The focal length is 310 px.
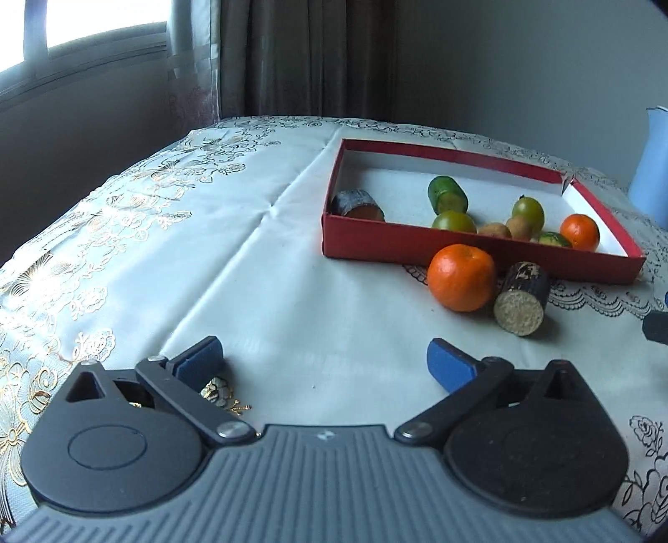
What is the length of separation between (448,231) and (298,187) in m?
0.174

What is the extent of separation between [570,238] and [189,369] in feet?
1.014

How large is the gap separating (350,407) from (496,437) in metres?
0.088

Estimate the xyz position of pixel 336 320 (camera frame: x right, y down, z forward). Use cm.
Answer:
(0.6, 3.1, 17.6)

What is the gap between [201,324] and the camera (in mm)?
169

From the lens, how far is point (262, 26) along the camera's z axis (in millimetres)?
575

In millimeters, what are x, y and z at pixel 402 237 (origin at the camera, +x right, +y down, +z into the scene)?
(50, -19, 199)

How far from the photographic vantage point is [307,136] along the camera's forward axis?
468mm

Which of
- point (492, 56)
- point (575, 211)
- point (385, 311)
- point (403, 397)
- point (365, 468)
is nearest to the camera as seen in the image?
point (365, 468)

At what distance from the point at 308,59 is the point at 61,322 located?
88.4 cm

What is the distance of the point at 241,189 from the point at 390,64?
3.791ft

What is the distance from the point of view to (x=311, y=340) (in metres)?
0.164

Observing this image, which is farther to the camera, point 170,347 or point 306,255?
point 306,255

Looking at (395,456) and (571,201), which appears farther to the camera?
(571,201)

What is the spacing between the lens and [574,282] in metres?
0.203

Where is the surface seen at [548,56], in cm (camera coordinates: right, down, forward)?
(81.1, -76.1, 71.7)

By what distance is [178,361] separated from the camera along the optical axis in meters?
0.101

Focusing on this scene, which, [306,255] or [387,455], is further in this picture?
[306,255]

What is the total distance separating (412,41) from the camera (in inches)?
39.90

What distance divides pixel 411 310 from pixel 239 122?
58.4cm

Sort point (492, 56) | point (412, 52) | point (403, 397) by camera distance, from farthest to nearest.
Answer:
point (412, 52) > point (492, 56) > point (403, 397)

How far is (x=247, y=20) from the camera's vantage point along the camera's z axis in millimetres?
559

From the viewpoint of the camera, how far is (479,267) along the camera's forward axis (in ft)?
0.544
